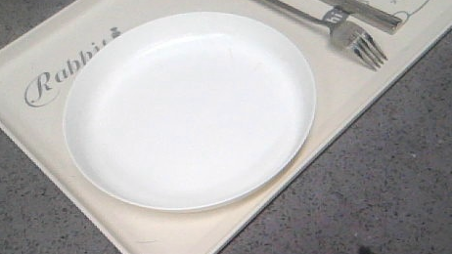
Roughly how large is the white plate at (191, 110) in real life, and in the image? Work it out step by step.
Real span ≈ 18.2 cm
Opposite edges: (65, 111), (314, 111)
Apparent span = 314 − 65 = 249 px
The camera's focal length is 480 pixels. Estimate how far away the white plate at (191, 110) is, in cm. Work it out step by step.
Depth = focal length × real span / apparent span = 480 × 18.2 / 249 = 35.1 cm
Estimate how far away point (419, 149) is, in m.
0.335
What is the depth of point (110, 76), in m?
0.381
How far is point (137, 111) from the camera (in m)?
0.369
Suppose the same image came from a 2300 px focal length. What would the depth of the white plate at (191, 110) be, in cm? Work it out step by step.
Depth = focal length × real span / apparent span = 2300 × 18.2 / 249 = 168.1 cm
